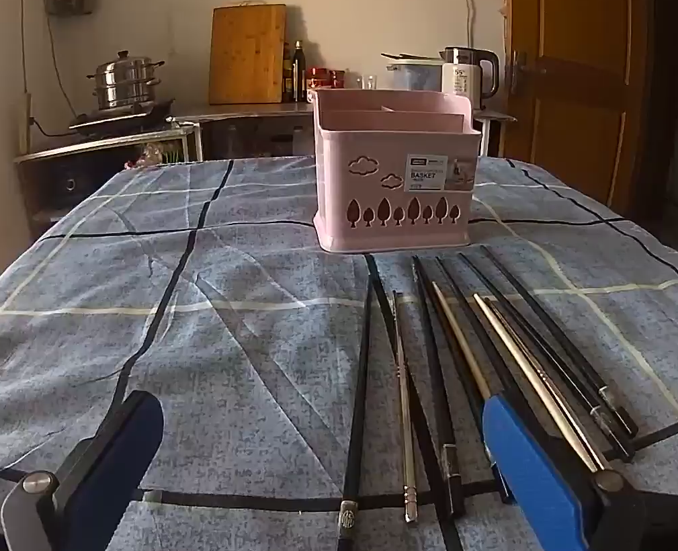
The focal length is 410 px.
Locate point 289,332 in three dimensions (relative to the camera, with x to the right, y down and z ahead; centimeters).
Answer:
(-3.1, 3.7, 26.2)

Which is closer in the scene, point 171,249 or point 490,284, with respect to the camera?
point 490,284

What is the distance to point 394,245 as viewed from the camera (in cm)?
37.9

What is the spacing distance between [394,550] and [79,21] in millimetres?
2083

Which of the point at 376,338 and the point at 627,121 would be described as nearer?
the point at 376,338

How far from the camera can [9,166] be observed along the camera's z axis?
1.11 m

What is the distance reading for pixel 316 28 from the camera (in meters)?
1.52

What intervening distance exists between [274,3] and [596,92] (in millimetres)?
1415

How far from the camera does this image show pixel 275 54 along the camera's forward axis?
1496 mm

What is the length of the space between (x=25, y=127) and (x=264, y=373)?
155.2 centimetres

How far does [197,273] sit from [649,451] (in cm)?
34.6

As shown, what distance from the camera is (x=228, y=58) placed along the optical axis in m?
1.49

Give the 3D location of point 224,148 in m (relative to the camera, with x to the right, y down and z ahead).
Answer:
(-0.460, -0.517, 1.579)

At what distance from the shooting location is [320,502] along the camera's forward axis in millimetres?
157

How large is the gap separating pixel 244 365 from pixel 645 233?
1.640 feet

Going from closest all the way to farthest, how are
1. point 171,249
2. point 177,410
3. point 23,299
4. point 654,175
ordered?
point 177,410 < point 23,299 < point 171,249 < point 654,175

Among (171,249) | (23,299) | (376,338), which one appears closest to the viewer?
(376,338)

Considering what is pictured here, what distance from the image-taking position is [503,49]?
1.62 metres

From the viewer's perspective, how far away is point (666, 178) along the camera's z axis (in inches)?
97.25

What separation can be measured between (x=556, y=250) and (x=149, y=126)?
1.32 metres

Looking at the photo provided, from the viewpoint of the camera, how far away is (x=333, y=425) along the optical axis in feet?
0.65

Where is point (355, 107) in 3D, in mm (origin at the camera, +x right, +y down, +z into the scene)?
(18, -171, 398)

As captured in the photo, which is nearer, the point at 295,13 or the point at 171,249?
the point at 171,249
